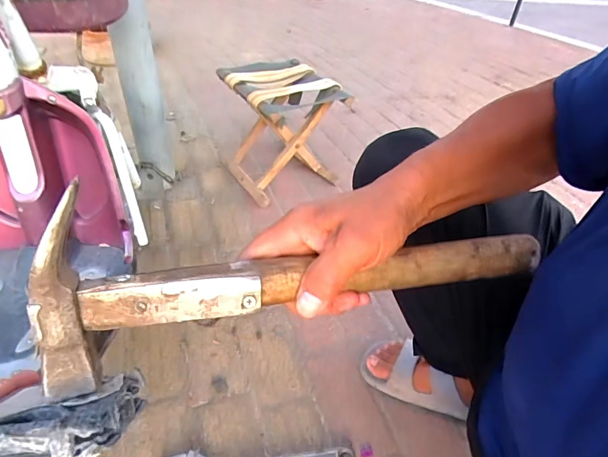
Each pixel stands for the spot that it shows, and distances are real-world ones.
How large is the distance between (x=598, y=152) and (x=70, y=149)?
65.7 cm

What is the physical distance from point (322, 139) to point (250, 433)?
98.4cm

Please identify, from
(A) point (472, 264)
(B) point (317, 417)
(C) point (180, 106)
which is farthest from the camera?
(C) point (180, 106)

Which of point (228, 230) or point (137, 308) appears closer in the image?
point (137, 308)

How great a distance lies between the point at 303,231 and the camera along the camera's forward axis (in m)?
0.296

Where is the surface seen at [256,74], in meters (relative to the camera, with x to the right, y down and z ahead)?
(-0.125, -0.403, 1.044)

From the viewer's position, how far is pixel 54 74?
0.604 metres

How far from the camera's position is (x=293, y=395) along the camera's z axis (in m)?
0.687

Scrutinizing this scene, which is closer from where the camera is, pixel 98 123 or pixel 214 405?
pixel 98 123

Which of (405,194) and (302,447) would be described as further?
(302,447)

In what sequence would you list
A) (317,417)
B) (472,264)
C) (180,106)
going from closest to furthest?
1. (472,264)
2. (317,417)
3. (180,106)

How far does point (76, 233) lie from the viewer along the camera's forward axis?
2.133 ft

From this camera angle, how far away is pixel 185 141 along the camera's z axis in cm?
135.5

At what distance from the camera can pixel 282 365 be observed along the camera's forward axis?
710 millimetres

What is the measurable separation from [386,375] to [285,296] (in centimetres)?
47.6

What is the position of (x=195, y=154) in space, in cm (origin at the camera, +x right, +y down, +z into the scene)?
(-35.2, -23.8, 128.7)

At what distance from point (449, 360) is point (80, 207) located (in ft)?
2.076

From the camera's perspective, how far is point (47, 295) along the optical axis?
9.07 inches

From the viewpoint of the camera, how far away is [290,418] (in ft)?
2.129

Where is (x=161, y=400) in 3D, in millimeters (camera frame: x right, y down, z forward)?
(-236, 285, 660)

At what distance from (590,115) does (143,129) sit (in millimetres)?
977

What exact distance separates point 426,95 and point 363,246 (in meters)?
1.768

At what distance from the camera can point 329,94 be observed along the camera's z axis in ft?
3.368
